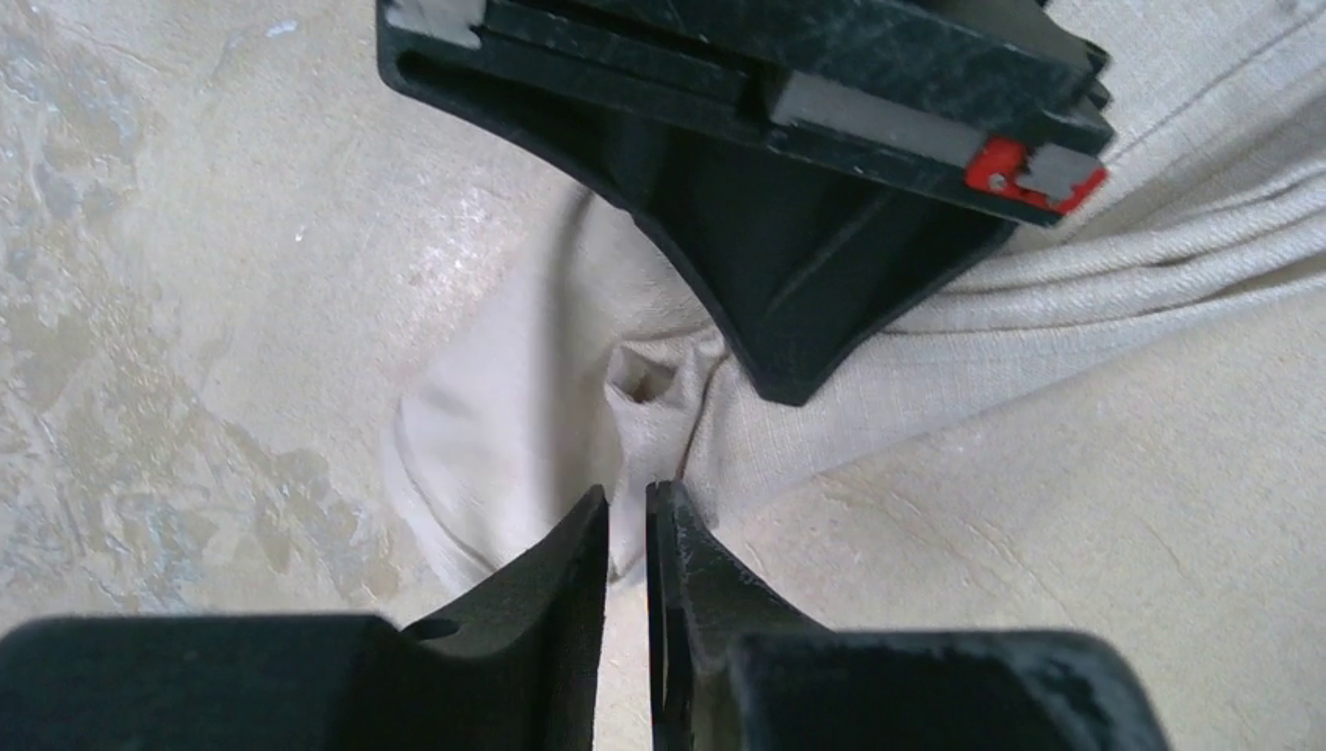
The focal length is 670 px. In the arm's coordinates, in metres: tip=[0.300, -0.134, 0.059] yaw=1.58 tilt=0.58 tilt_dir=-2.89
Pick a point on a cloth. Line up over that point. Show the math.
Cloth: at (587, 390)
Where the gripper would land: (663, 442)
Offset right in the image ≈ -0.023 m
Offset up in the image ≈ 0.010 m
Image right, in the arm's axes = (cos(yaw), sin(yaw)) = (cos(1.58), sin(1.58)) = (-0.009, 1.000)
Image up, in the arm's axes = (-sin(yaw), cos(yaw)) = (-1.000, -0.009)
Move = offset right * image right + offset up * image up = -0.023 * (-0.009, 1.000) + 0.010 * (-1.000, -0.009) = (-0.010, -0.023) m
New position = tip + move = (0.300, -0.134) + (-0.010, -0.023) = (0.290, -0.157) m
Distance to move = sqrt((-0.010)^2 + (-0.023)^2) = 0.025 m
Lined up to begin with (within 0.02 m)? 0.025 >= 0.02, so no
